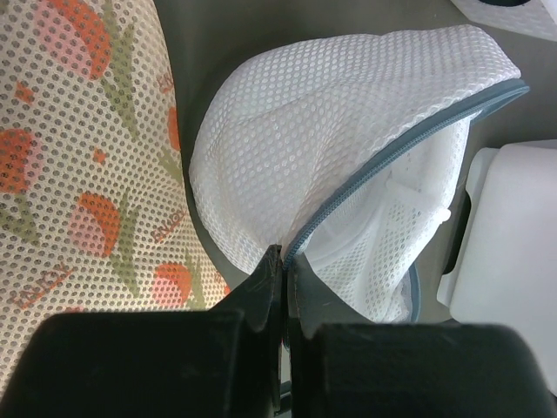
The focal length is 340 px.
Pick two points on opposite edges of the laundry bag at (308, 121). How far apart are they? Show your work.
True span ≈ 12.8 cm
Edge pixels: (228, 79), (452, 198)
Span in the image = √((452 − 228)² + (198 − 79)²) = 254 px
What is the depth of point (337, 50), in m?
0.154
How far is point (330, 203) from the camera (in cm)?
11.7
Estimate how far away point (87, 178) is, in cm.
13.4
